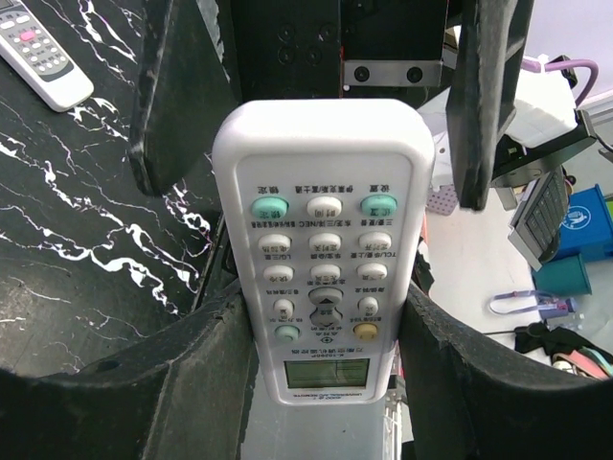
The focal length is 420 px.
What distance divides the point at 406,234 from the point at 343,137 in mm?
31

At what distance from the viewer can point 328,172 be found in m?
0.088

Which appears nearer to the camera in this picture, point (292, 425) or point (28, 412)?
point (28, 412)

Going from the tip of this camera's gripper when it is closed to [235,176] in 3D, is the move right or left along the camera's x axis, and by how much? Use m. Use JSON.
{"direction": "left", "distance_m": 0.022}

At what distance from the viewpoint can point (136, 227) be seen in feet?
1.545

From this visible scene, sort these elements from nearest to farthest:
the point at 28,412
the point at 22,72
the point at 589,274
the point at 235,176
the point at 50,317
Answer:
the point at 28,412, the point at 235,176, the point at 50,317, the point at 22,72, the point at 589,274

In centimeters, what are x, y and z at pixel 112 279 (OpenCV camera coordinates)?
(-19.7, 5.0, 43.2)

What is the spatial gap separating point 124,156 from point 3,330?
8.61 inches

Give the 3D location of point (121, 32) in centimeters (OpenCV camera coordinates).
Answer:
(-23.0, -24.7, 52.9)

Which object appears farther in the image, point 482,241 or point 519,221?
point 482,241

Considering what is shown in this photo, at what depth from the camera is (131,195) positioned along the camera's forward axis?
47.8 cm

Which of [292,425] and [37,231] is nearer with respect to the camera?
[37,231]

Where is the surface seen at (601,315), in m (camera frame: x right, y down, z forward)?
(1.724, 0.500, 2.287)

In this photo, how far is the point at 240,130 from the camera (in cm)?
8.4

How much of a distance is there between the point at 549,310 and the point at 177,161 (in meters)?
2.606

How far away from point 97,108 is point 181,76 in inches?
16.90

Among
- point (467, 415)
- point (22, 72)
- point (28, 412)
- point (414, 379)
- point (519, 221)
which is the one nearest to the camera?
point (28, 412)

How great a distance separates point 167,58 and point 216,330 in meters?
0.064

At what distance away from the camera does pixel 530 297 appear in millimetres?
2321

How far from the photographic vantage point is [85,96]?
0.446 metres

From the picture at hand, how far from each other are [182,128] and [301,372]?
0.089m

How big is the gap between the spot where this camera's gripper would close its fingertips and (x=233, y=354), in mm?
45

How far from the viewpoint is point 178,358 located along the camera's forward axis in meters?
0.078

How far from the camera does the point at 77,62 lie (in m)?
0.466

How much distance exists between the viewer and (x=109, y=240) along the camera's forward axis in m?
0.441

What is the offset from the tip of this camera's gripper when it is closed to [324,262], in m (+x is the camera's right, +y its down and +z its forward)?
(-0.002, -0.011, -0.040)

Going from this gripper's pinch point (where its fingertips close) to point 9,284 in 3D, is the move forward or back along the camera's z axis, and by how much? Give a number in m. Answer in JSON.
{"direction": "forward", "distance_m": 0.207}
